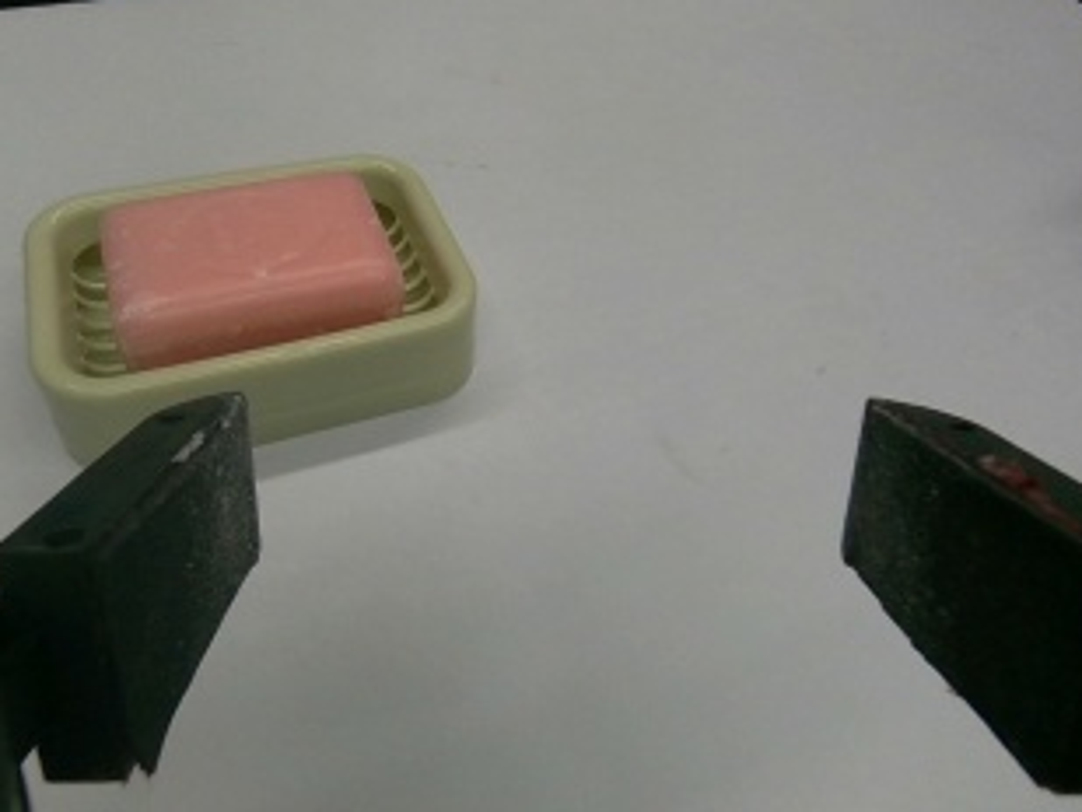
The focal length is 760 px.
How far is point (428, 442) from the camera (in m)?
0.228
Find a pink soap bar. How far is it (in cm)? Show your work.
Position in the image: (250, 264)
Endpoints: (108, 290), (385, 244)
Size in pixels = sqrt((385 - 108)^2 + (290 - 244)^2) = 281 px
Actual size ≈ 7.3 cm
Distance from the camera = focal length * actual size / size in pixels = 760 * 7.3 / 281 = 19.7 cm
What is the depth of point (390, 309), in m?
0.215
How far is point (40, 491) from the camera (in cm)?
20.4
